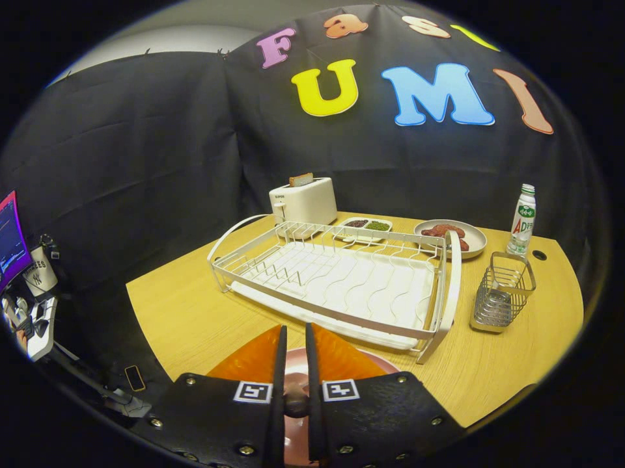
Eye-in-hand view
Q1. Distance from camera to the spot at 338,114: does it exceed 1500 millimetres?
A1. no

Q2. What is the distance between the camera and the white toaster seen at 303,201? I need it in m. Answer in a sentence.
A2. The distance between the lens and the white toaster seen at 303,201 is 0.564 metres.

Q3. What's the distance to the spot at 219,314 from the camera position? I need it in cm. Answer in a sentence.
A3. The z-distance from the camera to the spot at 219,314 is 32.7 centimetres.

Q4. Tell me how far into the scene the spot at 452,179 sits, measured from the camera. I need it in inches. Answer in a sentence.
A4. In camera coordinates, the spot at 452,179 has a depth of 21.8 inches.

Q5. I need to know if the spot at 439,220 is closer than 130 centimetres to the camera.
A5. yes

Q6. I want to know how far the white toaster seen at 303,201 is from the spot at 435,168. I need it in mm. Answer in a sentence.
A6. The Euclidean distance from the white toaster seen at 303,201 to the spot at 435,168 measures 445 millimetres.

